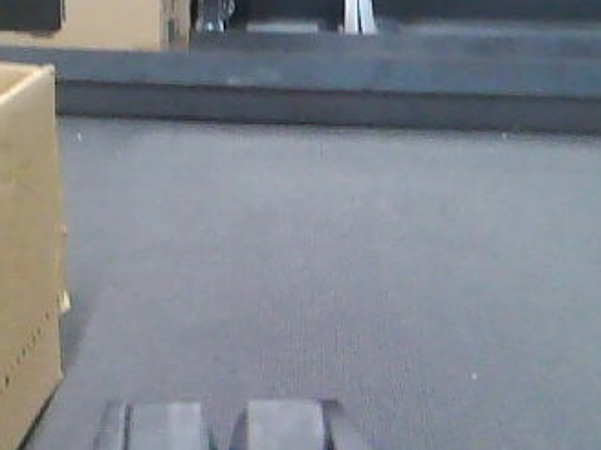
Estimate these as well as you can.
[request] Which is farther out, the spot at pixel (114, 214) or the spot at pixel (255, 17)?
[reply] Comparing the spot at pixel (114, 214) with the spot at pixel (255, 17), the object at greater depth is the spot at pixel (255, 17).
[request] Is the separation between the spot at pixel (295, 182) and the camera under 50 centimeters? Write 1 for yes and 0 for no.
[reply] 0
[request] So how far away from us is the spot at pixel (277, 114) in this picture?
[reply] Looking through the camera, the spot at pixel (277, 114) is about 95.6 centimeters away.
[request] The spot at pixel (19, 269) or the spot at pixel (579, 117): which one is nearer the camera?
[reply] The spot at pixel (19, 269) and the spot at pixel (579, 117) differ in depth, and the closer of them is the spot at pixel (19, 269).
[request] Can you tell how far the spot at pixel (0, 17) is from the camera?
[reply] In camera coordinates, the spot at pixel (0, 17) has a depth of 93.6 centimeters.
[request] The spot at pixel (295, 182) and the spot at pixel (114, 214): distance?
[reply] The distance of the spot at pixel (295, 182) from the spot at pixel (114, 214) is about 17.3 centimeters.
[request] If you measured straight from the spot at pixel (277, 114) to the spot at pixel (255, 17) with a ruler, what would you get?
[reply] The vector from the spot at pixel (277, 114) to the spot at pixel (255, 17) has a length of 81.2 centimeters.
